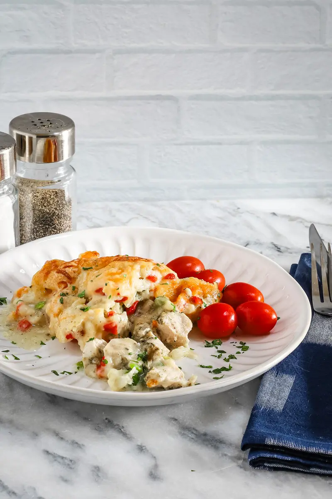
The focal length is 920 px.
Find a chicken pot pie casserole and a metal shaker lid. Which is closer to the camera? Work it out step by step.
Chicken pot pie casserole: pixel (117, 316), depth ≈ 54.9 cm
Metal shaker lid: pixel (43, 137), depth ≈ 64.6 cm
Compare the depths: 54.9 < 64.6
Closer: chicken pot pie casserole
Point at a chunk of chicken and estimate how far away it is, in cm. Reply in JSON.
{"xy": [167, 376], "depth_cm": 50.4}
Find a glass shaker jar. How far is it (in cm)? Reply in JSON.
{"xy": [45, 174], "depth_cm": 68.3}
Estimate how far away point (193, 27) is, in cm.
76.8
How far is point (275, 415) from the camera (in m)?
0.510
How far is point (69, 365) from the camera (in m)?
0.533
